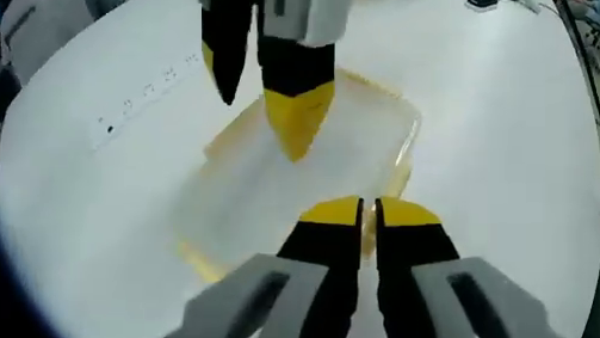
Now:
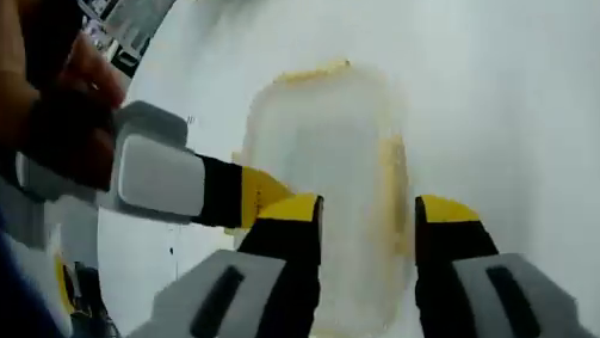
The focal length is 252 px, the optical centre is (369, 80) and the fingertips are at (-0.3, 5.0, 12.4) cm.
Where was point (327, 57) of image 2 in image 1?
[385, 81]
